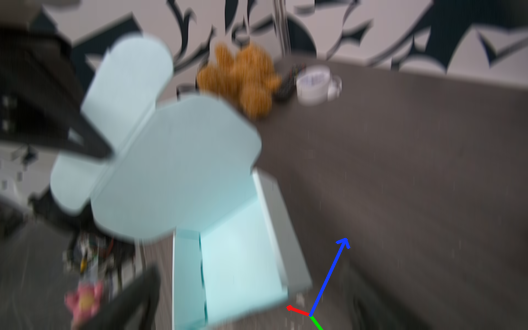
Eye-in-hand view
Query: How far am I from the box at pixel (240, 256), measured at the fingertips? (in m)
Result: Estimated at 0.14m.
